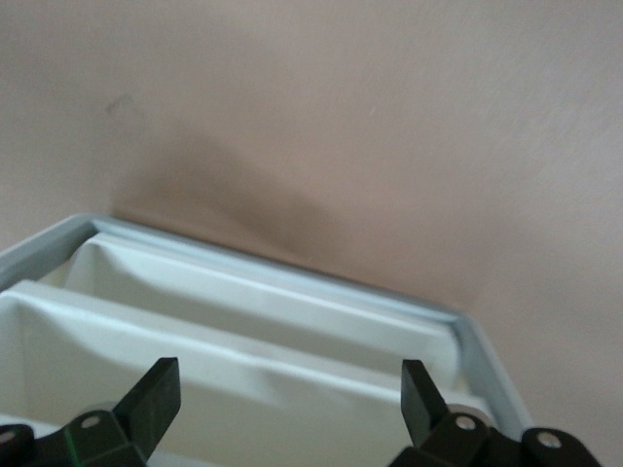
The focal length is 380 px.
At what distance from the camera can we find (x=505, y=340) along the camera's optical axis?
27.8 cm

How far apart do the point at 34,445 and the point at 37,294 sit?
0.107m

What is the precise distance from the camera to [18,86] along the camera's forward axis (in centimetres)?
23.4

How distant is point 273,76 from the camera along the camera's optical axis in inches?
8.59

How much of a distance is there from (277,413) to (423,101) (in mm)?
192

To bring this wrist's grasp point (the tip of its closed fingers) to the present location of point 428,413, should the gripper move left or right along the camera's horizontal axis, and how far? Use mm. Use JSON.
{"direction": "right", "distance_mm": 46}

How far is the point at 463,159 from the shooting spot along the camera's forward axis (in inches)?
8.96

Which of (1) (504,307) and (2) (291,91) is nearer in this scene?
(2) (291,91)

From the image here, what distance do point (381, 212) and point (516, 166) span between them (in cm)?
8.5

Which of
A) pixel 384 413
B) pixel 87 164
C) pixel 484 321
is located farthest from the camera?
pixel 484 321

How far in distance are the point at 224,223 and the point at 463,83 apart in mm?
172

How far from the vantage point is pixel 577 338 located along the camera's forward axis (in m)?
0.272

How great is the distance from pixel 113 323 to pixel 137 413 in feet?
0.265

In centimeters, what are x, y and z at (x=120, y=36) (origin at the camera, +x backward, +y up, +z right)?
(-21.7, 11.7, -11.3)

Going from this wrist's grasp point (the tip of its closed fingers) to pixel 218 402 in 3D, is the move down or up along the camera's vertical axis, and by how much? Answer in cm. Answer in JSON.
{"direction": "down", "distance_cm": 2.5}

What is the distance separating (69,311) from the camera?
0.181m

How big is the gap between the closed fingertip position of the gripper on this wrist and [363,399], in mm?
48

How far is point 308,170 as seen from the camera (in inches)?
9.43

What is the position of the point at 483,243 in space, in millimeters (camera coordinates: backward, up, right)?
(-249, -4, 112)

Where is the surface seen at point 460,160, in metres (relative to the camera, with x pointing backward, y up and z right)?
(-0.228, 0.047, 0.089)

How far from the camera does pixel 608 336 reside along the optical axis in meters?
0.268

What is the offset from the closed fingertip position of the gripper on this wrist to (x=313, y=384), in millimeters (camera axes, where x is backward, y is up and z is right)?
(-24, -11, 10)

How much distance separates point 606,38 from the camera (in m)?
0.196

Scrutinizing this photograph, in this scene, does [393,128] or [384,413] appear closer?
[384,413]

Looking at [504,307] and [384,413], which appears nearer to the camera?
[384,413]

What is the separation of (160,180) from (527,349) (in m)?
0.291

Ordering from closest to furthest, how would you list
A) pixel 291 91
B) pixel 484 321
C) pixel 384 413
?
pixel 384 413, pixel 291 91, pixel 484 321
